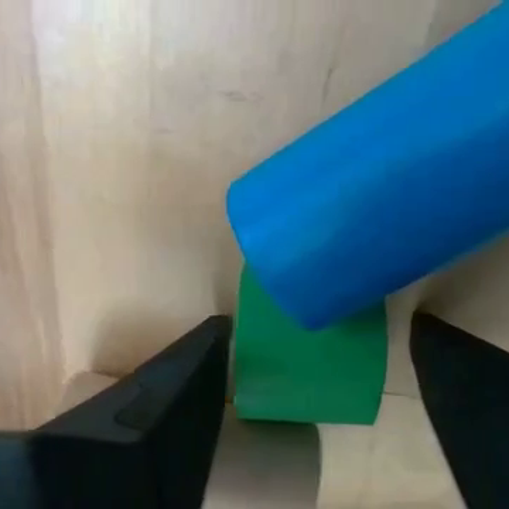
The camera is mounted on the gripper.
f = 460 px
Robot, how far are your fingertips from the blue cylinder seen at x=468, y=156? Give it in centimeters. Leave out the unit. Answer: 6.3
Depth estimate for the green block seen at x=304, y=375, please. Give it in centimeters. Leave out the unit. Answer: 8.2
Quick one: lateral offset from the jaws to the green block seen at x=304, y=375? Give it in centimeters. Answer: left: 0.4
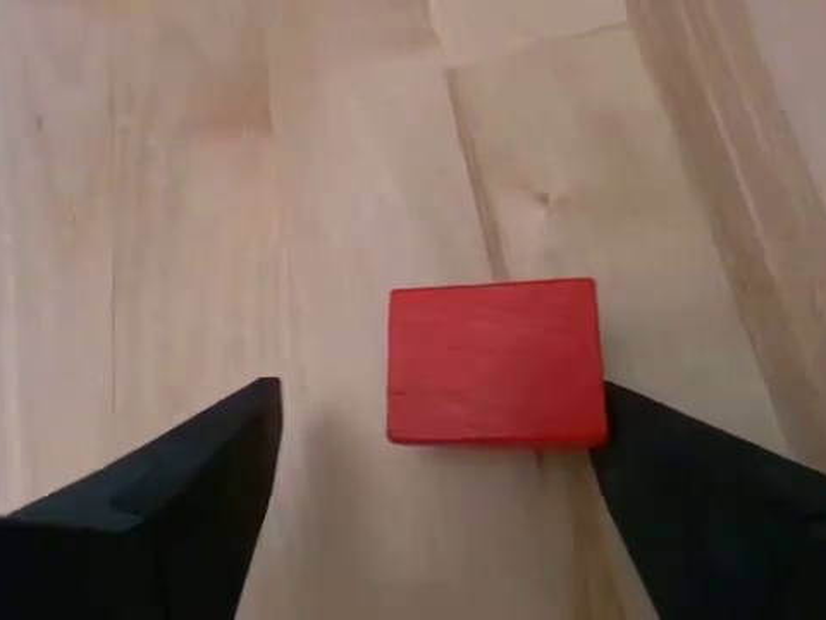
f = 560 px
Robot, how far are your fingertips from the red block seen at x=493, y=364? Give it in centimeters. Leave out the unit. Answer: 2.1
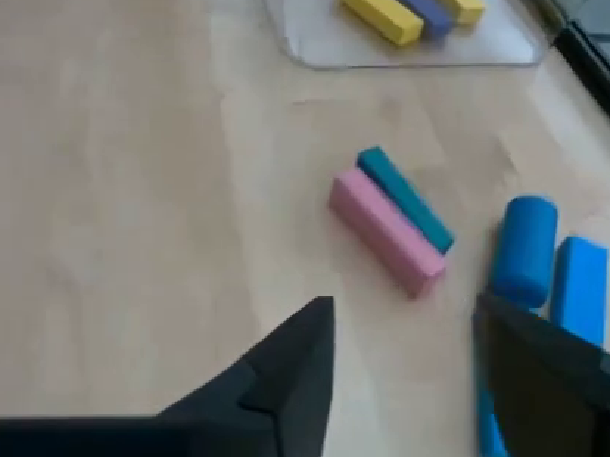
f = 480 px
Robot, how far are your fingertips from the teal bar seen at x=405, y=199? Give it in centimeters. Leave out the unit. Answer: 15.1
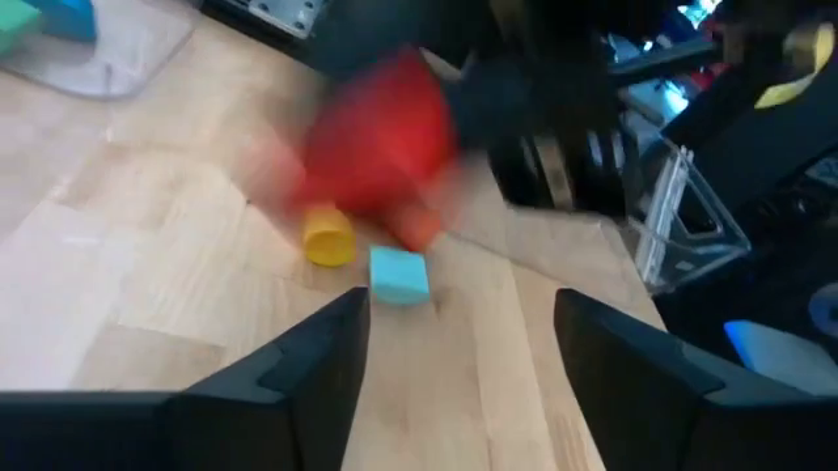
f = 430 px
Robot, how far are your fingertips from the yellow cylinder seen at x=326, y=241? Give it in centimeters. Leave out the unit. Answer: 14.0
